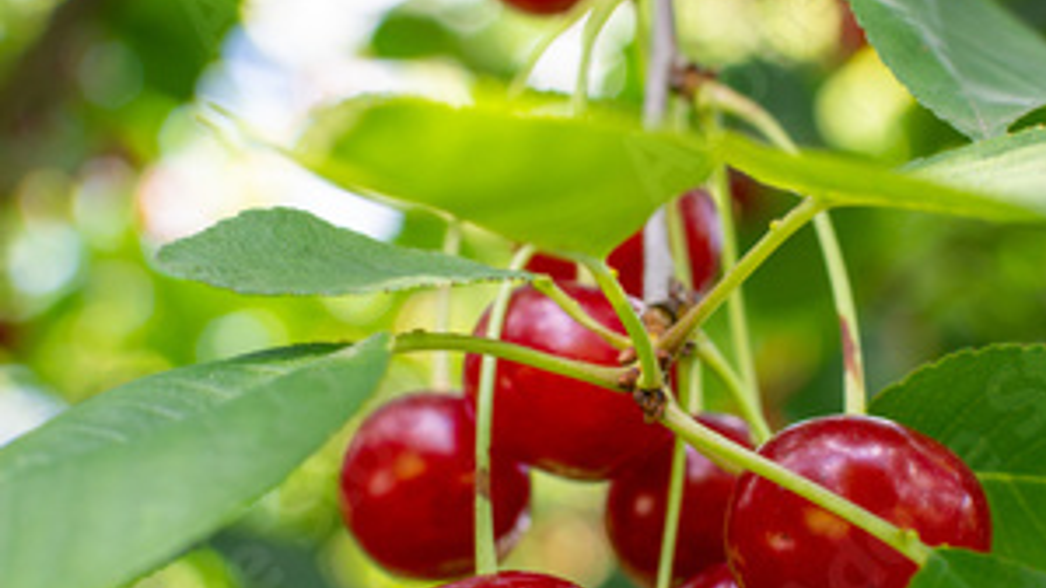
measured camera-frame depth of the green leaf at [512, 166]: 6 inches
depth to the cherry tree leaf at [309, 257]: 7 inches
